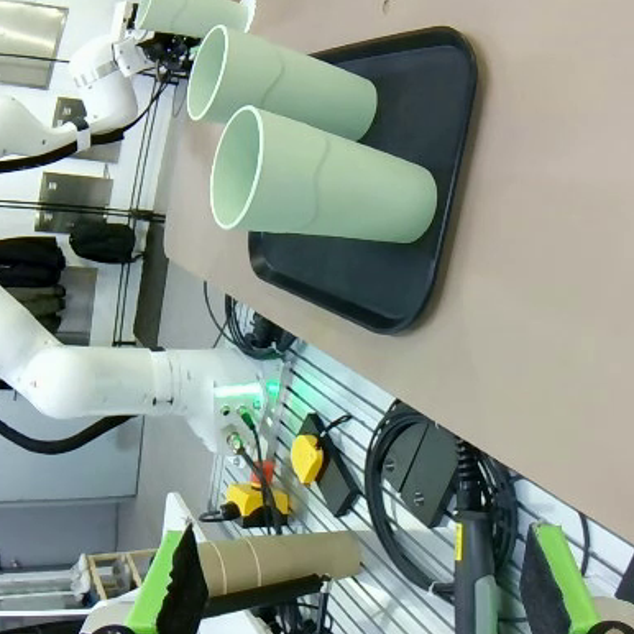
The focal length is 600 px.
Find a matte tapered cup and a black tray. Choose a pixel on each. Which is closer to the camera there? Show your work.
Matte tapered cup: at (291, 178), depth ≈ 37.0 cm
Black tray: at (375, 284), depth ≈ 52.3 cm
Compare the depths: 37.0 < 52.3
Closer: matte tapered cup
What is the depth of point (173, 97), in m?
3.789
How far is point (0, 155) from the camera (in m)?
0.841
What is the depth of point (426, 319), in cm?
46.8
